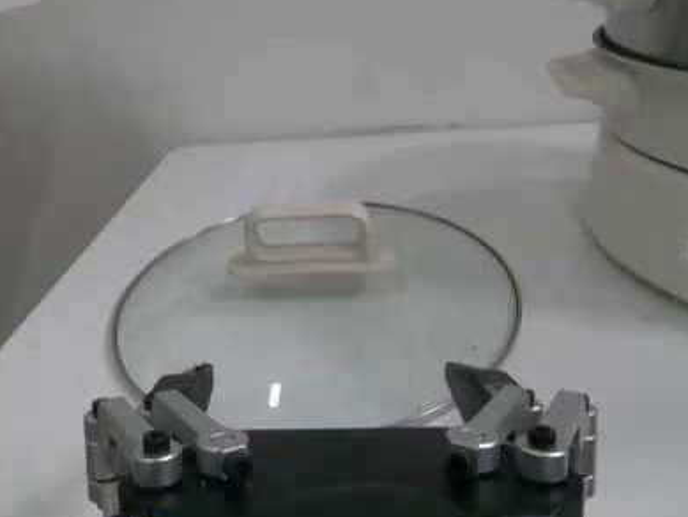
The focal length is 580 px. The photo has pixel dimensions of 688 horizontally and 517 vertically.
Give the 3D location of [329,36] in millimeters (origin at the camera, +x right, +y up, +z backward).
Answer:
(-17, 259, -670)

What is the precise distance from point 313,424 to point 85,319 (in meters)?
0.202

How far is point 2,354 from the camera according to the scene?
0.378 meters

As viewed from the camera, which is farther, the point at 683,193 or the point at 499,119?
the point at 499,119

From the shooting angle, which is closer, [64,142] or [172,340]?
[172,340]

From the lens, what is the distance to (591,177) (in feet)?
1.498

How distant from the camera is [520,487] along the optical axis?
15.6cm

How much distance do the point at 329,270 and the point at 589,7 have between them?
1.548ft

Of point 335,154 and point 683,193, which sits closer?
point 683,193

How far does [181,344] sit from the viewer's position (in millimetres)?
375

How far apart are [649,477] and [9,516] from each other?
11.92 inches

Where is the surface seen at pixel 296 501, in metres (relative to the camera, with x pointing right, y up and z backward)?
(-0.012, -0.061, -0.149)

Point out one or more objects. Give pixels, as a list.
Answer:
- flat cream-white handle (305, 241)

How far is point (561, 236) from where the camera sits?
1.565 feet

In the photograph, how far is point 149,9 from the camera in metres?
0.658

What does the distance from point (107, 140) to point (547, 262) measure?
57.1 cm

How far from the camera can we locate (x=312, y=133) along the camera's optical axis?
0.729m

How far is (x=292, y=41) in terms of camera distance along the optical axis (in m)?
0.673
